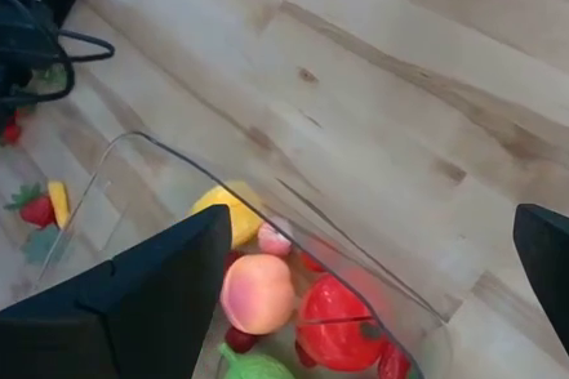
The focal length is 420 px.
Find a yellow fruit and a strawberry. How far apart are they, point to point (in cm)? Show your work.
Yellow fruit: at (245, 221), depth: about 30.5 cm
Strawberry: at (30, 203), depth: about 44.4 cm
Difference in the image plane: about 26.3 cm
Depth difference = 44.4 - 30.5 = 13.9 cm
Straight-line distance = sqrt(difference in the image plane^2 + depth difference^2) = sqrt(26.3^2 + 13.9^2) = 29.7 cm
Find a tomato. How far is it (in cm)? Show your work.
Pixel: (342, 340)
Edge pixels: (310, 357), (362, 305)
Apparent size = sqrt((362 - 310)^2 + (357 - 305)^2) = 74 px
Real size: about 4.5 cm
Distance = focal length * real size / apparent size = 420 * 4.5 / 74 = 25.5 cm
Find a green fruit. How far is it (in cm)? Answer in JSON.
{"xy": [248, 366], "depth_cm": 27.5}
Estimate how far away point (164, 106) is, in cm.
41.9
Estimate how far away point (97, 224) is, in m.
0.427
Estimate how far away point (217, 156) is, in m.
0.378
